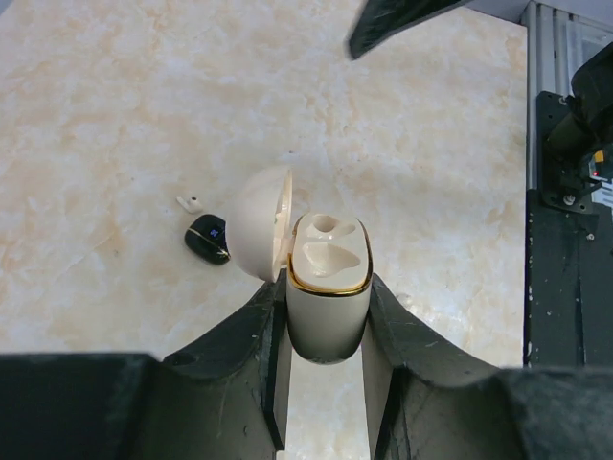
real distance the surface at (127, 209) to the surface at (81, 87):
177 mm
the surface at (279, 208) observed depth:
120 mm
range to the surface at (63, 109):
486 mm
